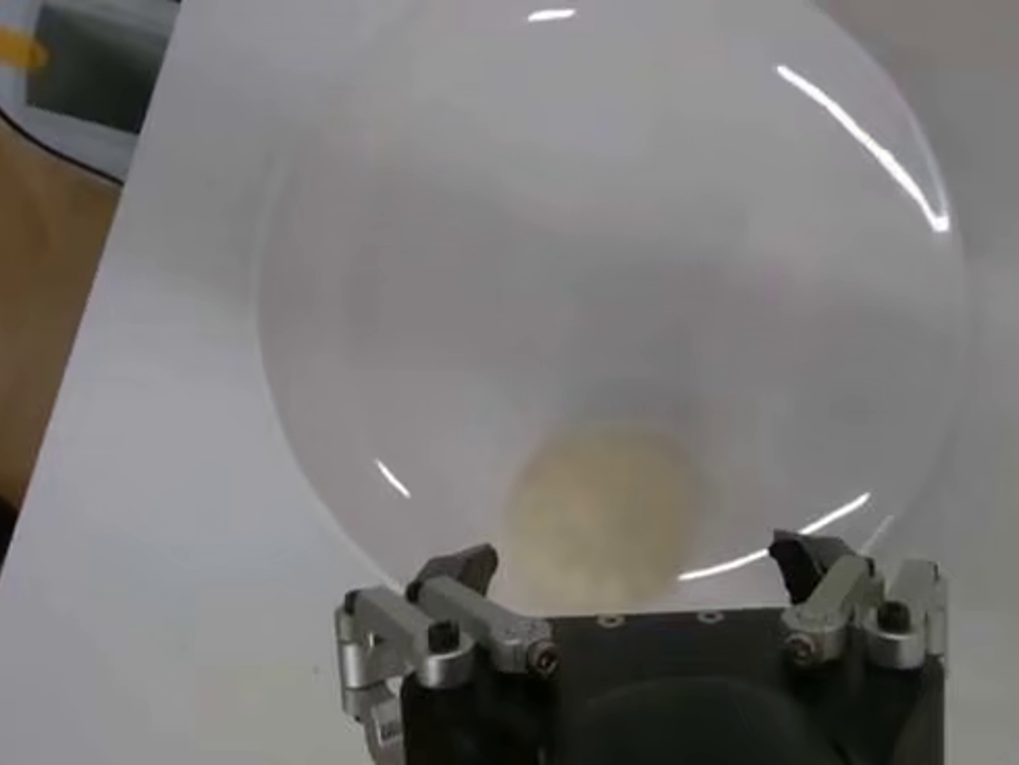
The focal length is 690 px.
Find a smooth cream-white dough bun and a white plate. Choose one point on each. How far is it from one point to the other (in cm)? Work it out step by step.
Smooth cream-white dough bun: at (602, 493), depth ≈ 31.0 cm
White plate: at (610, 221), depth ≈ 32.0 cm
Gap across the image ≈ 12.6 cm
Depth gap = 32.0 − 31.0 = 1.0 cm
Straight-line distance = √(gap across the image² + depth gap²) = √(12.6² + 1.0²) = 12.6 cm
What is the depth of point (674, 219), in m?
0.322
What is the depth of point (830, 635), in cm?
14.9
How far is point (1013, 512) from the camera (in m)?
0.334
